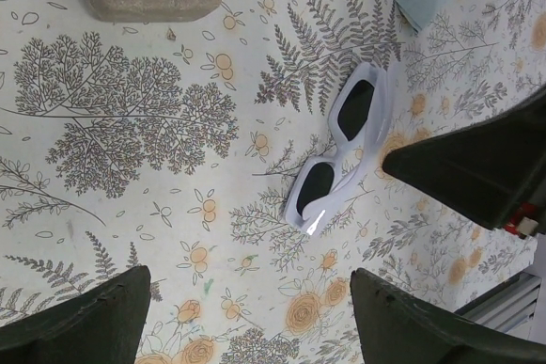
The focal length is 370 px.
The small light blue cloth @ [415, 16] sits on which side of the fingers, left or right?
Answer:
right
